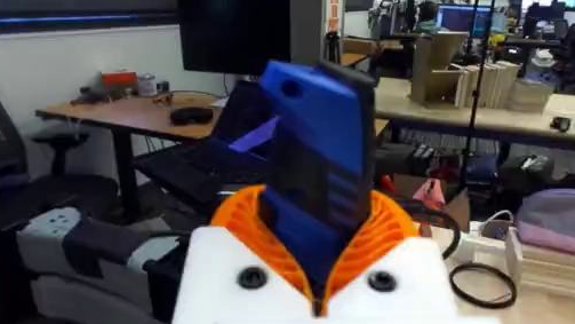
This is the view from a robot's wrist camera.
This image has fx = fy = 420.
Operator: Depth of point x=80, y=6 from the viewer?
Robot: Roughly 6.1 ft.
Operator: Depth of point x=528, y=115 from the viewer?
Robot: Roughly 6.2 ft.
Operator: Depth of point x=140, y=182 from the viewer?
Robot: Roughly 8.1 ft.
Operator: Depth of point x=178, y=46 from the viewer?
Robot: Roughly 7.8 ft.
Operator: Depth of point x=399, y=54 from the viewer?
Robot: Roughly 11.3 ft.
